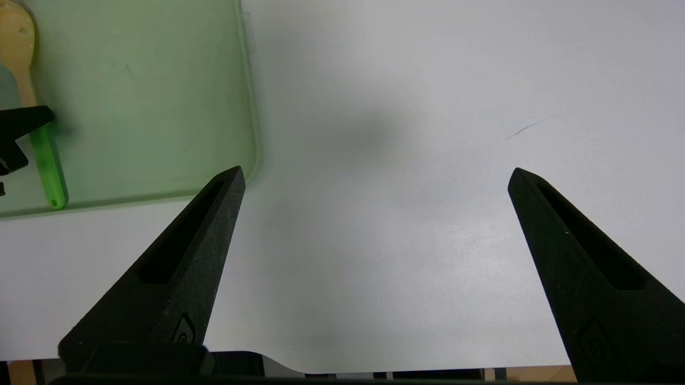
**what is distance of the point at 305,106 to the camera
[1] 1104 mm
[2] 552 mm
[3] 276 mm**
[3] 276 mm

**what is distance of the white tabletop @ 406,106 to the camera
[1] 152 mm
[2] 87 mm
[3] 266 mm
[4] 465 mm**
[3] 266 mm

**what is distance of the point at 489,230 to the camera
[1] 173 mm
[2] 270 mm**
[2] 270 mm

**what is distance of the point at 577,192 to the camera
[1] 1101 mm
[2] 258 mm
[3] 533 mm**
[2] 258 mm

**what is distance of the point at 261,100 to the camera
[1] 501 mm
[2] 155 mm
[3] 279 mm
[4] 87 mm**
[3] 279 mm

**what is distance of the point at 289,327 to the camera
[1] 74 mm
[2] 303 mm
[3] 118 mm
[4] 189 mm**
[2] 303 mm

